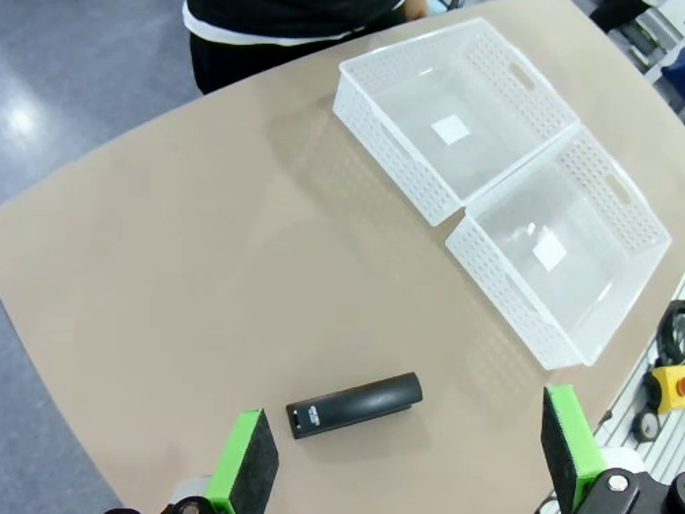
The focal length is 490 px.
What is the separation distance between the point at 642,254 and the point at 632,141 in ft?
0.94

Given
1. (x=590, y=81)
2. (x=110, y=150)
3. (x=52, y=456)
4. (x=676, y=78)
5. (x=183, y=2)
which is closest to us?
(x=110, y=150)

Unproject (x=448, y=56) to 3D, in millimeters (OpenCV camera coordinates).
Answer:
(154, -296, 677)

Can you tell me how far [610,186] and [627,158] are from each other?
16.0 cm

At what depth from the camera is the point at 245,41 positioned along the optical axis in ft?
2.38

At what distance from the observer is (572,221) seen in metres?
0.64

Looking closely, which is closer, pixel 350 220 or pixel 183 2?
pixel 350 220

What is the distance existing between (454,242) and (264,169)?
225mm

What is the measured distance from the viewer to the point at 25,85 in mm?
1475

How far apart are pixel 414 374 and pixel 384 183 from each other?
0.23m

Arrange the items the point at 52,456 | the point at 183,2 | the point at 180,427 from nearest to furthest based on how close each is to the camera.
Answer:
the point at 180,427, the point at 52,456, the point at 183,2

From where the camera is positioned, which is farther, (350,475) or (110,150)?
(110,150)

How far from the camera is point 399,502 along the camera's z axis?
42.6 cm

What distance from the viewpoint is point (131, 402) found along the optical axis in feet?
1.31

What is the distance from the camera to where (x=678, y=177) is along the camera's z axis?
79.8 cm

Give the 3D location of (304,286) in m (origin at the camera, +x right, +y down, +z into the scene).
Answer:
(-0.038, 0.030, 0.492)

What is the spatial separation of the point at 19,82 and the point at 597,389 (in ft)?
6.39

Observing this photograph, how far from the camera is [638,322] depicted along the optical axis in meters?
0.61

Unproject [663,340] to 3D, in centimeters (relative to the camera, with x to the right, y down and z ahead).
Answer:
(60.4, 15.3, 78.4)

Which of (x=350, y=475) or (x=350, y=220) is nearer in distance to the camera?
(x=350, y=475)

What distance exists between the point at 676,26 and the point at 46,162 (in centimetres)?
377.8

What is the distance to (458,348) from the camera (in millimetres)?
512

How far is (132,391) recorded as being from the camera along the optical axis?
1.322 ft
